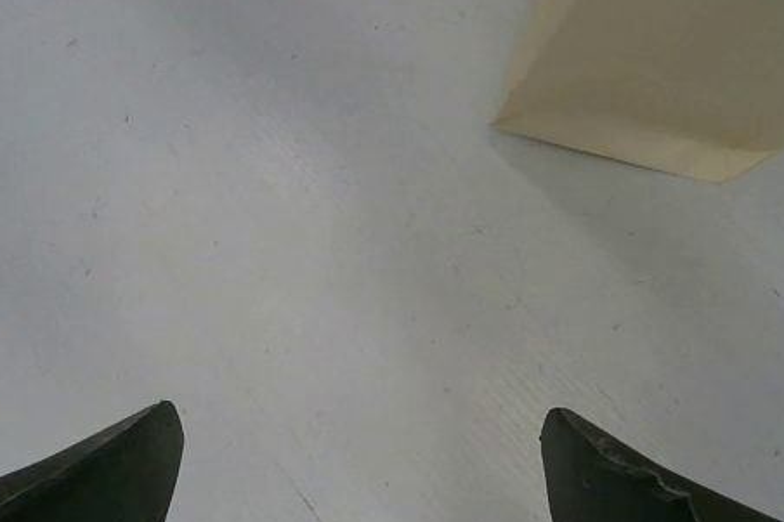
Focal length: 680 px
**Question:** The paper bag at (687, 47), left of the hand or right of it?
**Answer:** Right.

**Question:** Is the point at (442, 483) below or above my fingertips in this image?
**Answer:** Below.

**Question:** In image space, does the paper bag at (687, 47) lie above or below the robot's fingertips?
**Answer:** Above.

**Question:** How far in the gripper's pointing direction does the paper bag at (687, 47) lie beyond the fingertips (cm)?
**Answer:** ~14.4 cm.

